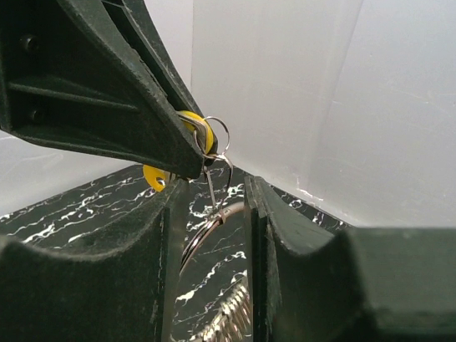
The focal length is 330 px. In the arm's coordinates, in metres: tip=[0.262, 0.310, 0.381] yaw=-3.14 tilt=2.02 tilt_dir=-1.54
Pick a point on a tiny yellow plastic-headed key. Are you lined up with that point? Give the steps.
Tiny yellow plastic-headed key: at (154, 175)
Where the gripper would land if lowered vertically: (215, 181)
Error right in the picture: about -0.029 m
Error up in the picture: about 0.006 m
Picture right, in the arm's axes = (cos(yaw), sin(yaw)) = (cos(-3.14), sin(-3.14)) = (-1.000, -0.002)
Picture up, in the arm's axes = (-sin(yaw), cos(yaw)) = (0.002, -1.000)
Move = error right * picture right + error up * picture up = -0.029 * (-1.000, -0.002) + 0.006 * (0.002, -1.000) = (0.029, -0.006) m
Target = tip + move = (0.262, 0.310) + (0.029, -0.006) = (0.291, 0.304) m
Distance to move = sqrt(0.029^2 + (-0.006)^2) = 0.030 m
Lined up (within 0.02 m)? 0.030 >= 0.02, so no
